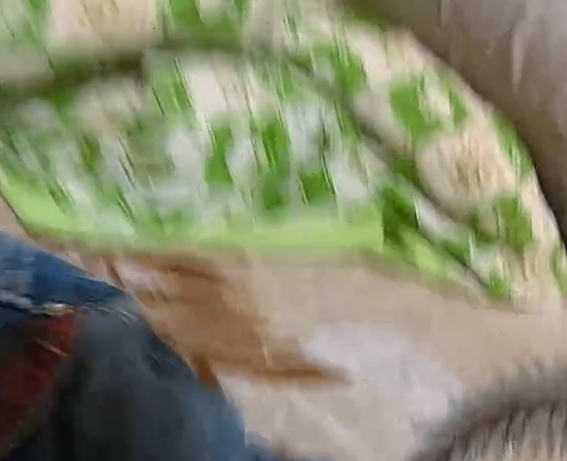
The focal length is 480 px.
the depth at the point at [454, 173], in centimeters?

24.0 cm.

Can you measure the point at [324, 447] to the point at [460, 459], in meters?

0.060 m.

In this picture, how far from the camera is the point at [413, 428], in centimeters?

17.2 cm.

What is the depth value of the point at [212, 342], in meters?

0.176 m.

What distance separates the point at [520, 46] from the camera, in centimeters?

21.6 cm.

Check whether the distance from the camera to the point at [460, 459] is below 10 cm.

Nope.

